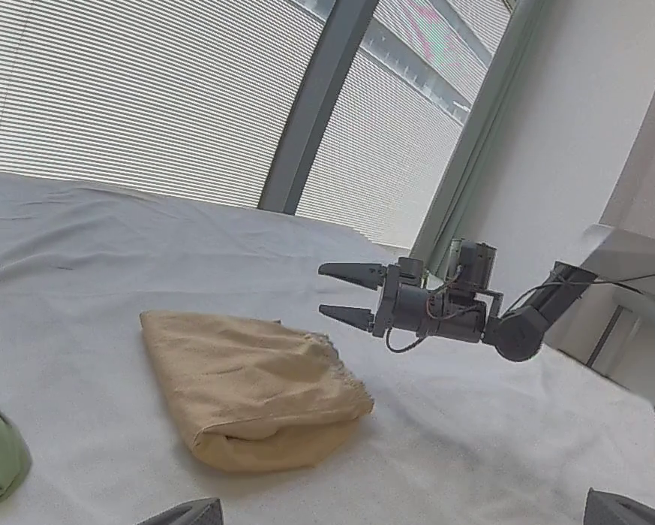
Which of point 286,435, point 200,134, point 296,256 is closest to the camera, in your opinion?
point 286,435

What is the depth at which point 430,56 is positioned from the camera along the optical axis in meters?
1.763

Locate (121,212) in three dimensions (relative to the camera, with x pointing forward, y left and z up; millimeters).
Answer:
(887, 490, 123)

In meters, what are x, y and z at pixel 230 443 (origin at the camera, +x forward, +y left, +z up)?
(0.313, 0.088, -0.153)

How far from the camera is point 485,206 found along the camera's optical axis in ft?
6.825

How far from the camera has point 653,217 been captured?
6.468 feet

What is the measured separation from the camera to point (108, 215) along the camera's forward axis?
83.8cm

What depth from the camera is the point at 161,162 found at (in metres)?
1.289

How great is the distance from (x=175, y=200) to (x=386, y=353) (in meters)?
0.838

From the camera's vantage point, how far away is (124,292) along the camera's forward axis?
547 millimetres

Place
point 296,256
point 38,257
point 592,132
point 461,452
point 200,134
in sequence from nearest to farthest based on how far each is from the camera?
point 461,452, point 38,257, point 296,256, point 200,134, point 592,132

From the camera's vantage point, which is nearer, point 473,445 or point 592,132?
point 473,445

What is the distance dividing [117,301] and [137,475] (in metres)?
0.296

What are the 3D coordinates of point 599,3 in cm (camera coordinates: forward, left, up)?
(165.5, -145.4, 153.8)

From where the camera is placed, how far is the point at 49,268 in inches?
20.63

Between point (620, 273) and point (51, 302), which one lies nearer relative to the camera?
point (620, 273)

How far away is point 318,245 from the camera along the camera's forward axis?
4.049 feet

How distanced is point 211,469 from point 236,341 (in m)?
0.174

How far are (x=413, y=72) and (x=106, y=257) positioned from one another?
161.3 centimetres

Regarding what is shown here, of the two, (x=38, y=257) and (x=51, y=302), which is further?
(x=38, y=257)

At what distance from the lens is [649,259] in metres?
0.313

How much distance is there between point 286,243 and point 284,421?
813mm

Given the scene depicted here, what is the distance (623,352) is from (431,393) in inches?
93.75
